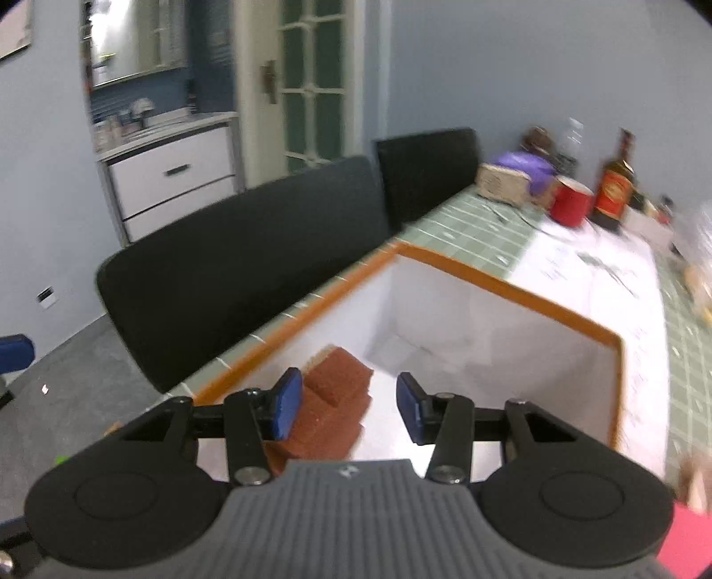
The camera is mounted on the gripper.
1. Which of the point at (x=141, y=92) or the point at (x=70, y=315) is the shorter distance from the camera?
the point at (x=70, y=315)
2. From where this photo was taken, how far away is the point at (x=354, y=128)? A rough figure will do. Spell it out.
one hundred fourteen centimetres
3. The point at (x=513, y=168) further away than the point at (x=93, y=298)? Write 1 for yes and 0 for no.
0
4. What is the direct line distance between the point at (x=233, y=556) and the point at (x=70, y=315)? A rough figure will do. Spell it out.
one hundred seventy-one centimetres
5. For this image, determine the depth of the point at (x=226, y=116). A rough figure will do. Spell it out.
one hundred forty-seven centimetres
6. What's the depth to the point at (x=233, y=556)? A rough figure will do. Spell it out.
three centimetres
7. Measure the straight-line distance from the point at (x=226, y=116) to the point at (x=141, y=92). A rough figure will do. Spell it out.
sixty-four centimetres
8. Kindly provide the distance between the point at (x=93, y=298) and the point at (x=513, y=168). A rough figure will do. Spell it out.
one hundred seventy-two centimetres
